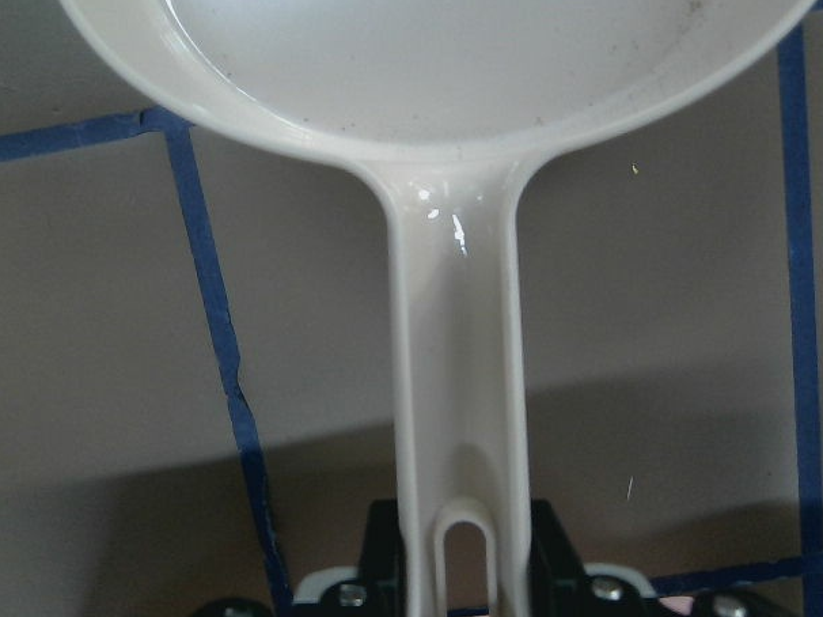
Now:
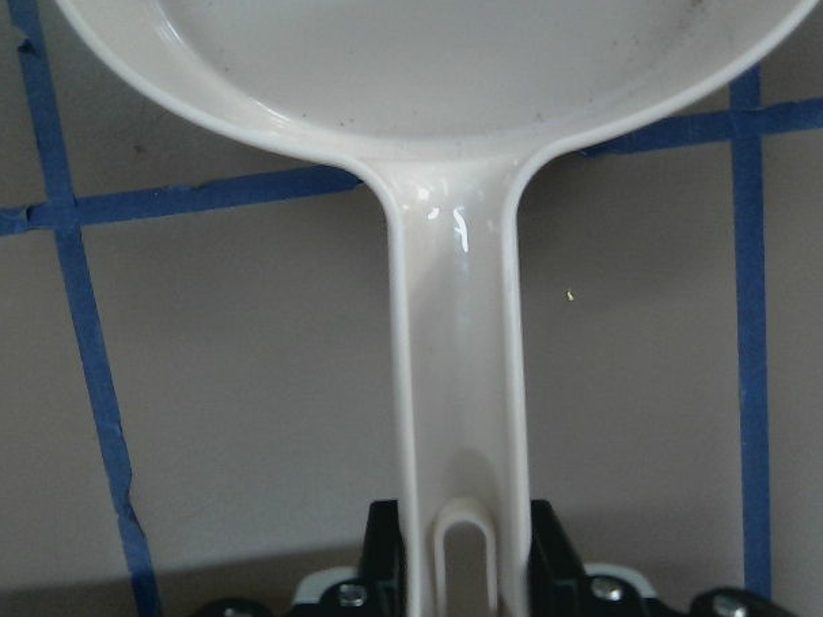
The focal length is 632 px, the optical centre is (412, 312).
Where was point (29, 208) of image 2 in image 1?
[141, 112]
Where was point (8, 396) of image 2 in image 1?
[125, 289]
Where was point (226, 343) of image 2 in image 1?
[324, 230]
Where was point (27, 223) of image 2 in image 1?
[140, 126]
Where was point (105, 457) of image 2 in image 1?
[215, 342]
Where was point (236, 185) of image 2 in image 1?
hidden
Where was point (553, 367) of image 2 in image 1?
[621, 239]
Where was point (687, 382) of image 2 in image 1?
[743, 248]
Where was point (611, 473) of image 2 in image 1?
[676, 336]
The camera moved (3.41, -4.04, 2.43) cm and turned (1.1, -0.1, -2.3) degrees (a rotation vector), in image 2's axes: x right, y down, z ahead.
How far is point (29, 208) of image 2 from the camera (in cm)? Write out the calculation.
Same point in image 1: (141, 112)
Lens distortion: small
With the camera's turn undone = (141, 112) rotated by (-1.1, 0.1, 2.3) degrees = (152, 115)
Parallax in x = 152 - 29 = 123 px
Pixels from centre = 152 - 412 = -260 px
Depth = (focal length · move right - pixels from centre · move ahead) / parallax = (632 · 3.41 - (-260) · 2.43) / 123 = (2155.12 - (-631.8)) / 123 = 2786.92 / 123 = 22.7 cm
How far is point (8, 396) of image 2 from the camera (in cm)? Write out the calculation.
Same point in image 1: (125, 289)
Lens distortion: small
With the camera's turn undone = (125, 289) rotated by (-1.1, 0.1, 2.3) degrees = (127, 290)
Parallax in x = 127 - 8 = 119 px
Pixels from centre = 127 - 412 = -285 px
Depth = (focal length · move right - pixels from centre · move ahead) / parallax = (632 · 3.41 - (-285) · 2.43) / 119 = (2155.12 - (-692.55)) / 119 = 2847.67 / 119 = 23.9 cm
